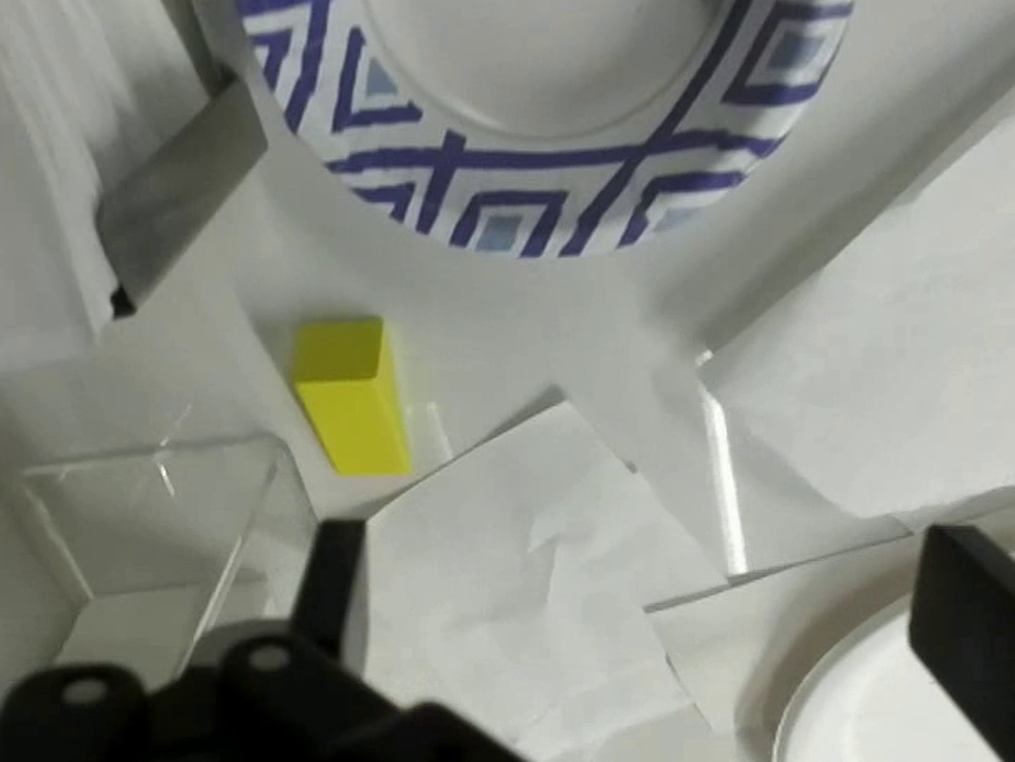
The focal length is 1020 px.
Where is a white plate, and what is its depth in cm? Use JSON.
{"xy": [540, 94], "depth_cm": 29.3}
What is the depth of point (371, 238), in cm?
33.2
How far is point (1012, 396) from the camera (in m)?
0.324
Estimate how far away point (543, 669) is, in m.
0.430
